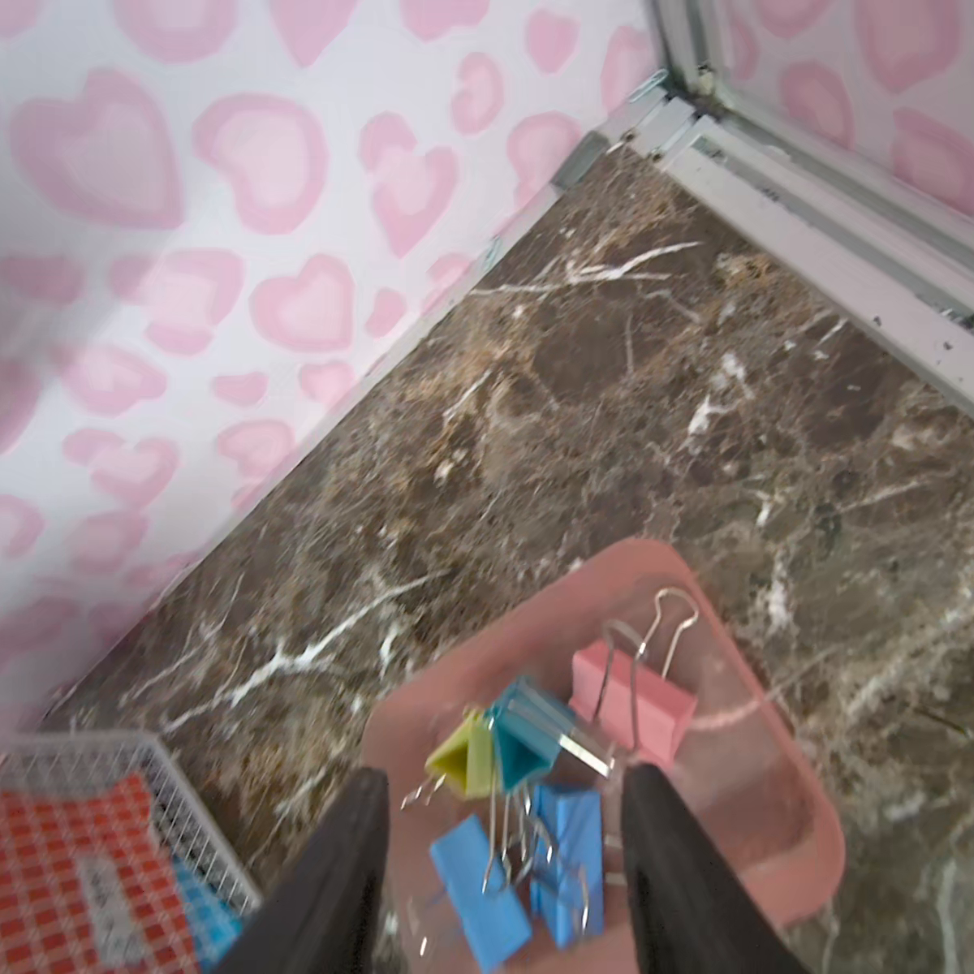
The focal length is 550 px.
Operator check: the blue clip @ (565,881) left or right of TCP?
Answer: Right.
Along the gripper's forward direction, how far do the fingertips have left to the blue clip @ (565,881)? I need it in centimetres. Round it.
Answer: 7cm.
Operator here: in the gripper camera, should I jog up or down to aim at the blue clip @ (565,881)?
Answer: Down.
